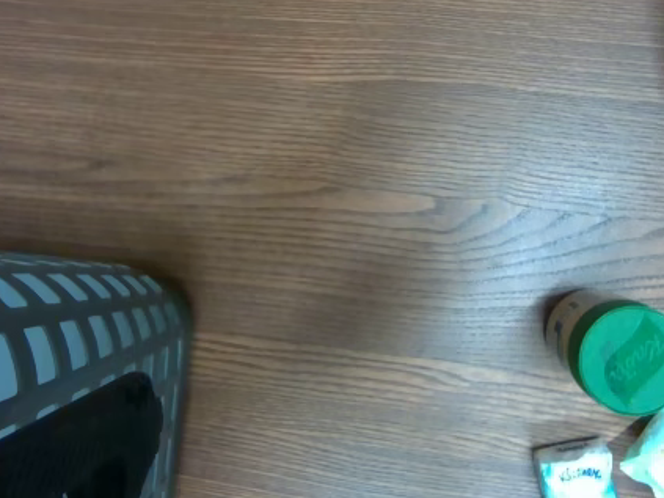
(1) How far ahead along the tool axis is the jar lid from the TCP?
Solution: 16 cm
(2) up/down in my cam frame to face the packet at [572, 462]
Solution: down
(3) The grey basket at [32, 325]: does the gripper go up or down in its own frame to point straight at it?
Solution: down
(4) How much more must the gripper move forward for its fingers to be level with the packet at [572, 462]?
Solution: 17 cm
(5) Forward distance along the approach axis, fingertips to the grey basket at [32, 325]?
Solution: 9 cm
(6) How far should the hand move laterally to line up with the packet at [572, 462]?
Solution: 11 cm right
